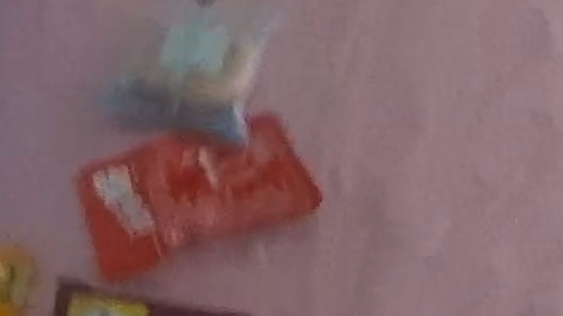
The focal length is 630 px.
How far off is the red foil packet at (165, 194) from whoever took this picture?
24.5 cm

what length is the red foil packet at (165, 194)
8.7 cm

